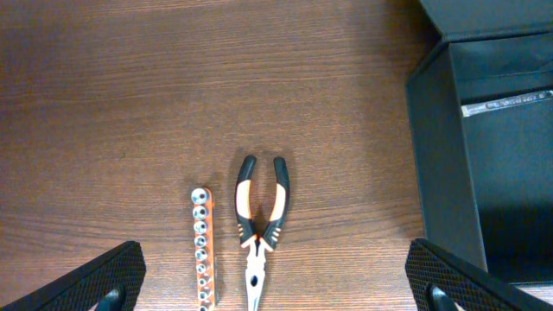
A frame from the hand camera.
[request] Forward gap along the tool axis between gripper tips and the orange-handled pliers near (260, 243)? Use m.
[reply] 0.136 m
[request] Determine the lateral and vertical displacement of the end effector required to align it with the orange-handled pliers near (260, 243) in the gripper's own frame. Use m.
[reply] 0.015 m left; 0.123 m down
